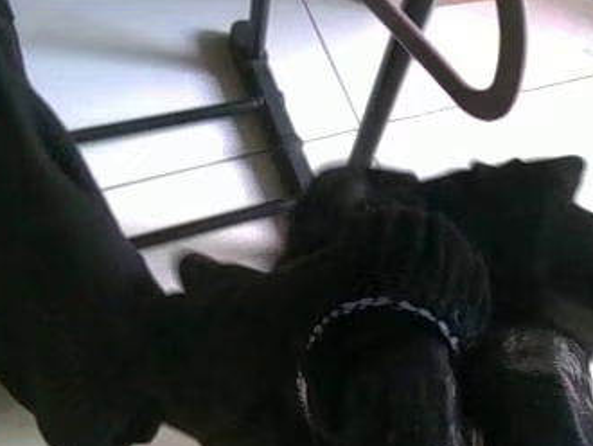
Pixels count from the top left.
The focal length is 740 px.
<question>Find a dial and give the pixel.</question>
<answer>no dial in this image</answer>
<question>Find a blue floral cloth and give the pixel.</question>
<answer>not in view</answer>
